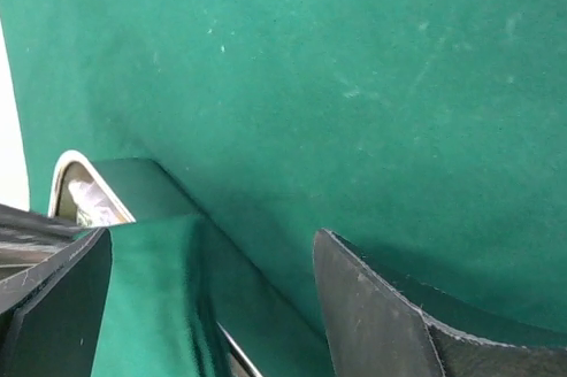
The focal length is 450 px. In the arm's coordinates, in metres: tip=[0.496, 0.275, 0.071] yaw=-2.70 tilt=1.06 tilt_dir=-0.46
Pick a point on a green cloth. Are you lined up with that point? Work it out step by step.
Green cloth: at (349, 67)
Spot straight below the gripper: (302, 218)
Gap right in the picture ≈ 0.019 m
Gap up in the picture ≈ 0.057 m
Picture right, in the arm's axes = (cos(yaw), sin(yaw)) = (cos(-2.70), sin(-2.70)) = (-0.904, -0.427)
Picture up, in the arm's axes = (-sin(yaw), cos(yaw)) = (0.427, -0.904)
Move = gap right × picture right + gap up × picture up = 0.019 × (-0.904, -0.427) + 0.057 × (0.427, -0.904) = (0.007, -0.060) m
New position = tip + move = (0.496, 0.275) + (0.007, -0.060) = (0.503, 0.215) m
Distance to move = √(0.007² + (-0.060)²) = 0.060 m
Lined up (within 0.02 m)? 0.060 ≥ 0.02, so no
